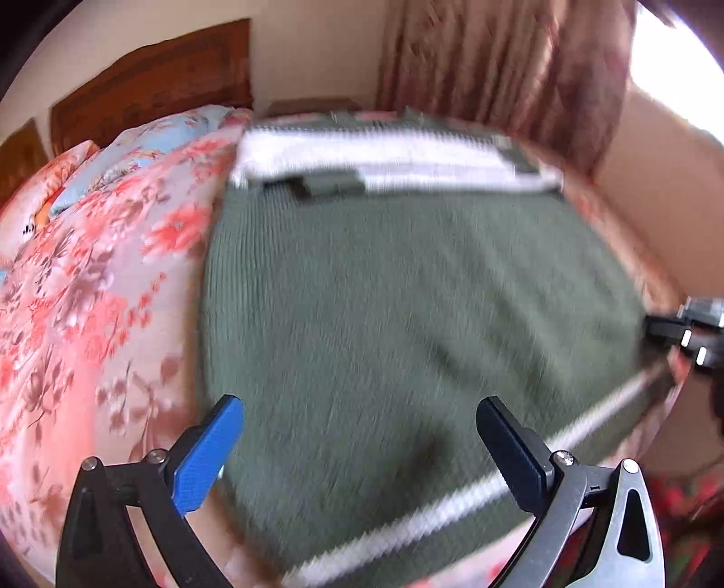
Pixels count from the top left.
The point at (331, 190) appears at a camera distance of 21.6 centimeters.
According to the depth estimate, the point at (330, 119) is 34.6 centimeters from the camera.
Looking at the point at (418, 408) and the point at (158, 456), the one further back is the point at (418, 408).
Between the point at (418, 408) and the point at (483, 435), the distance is 3.6 centimeters.
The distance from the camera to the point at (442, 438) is 11.9 centimeters.
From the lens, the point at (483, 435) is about 10.3 centimeters away.
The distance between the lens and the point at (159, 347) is 14.1 centimeters.
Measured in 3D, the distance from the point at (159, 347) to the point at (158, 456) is 9.7 centimeters.
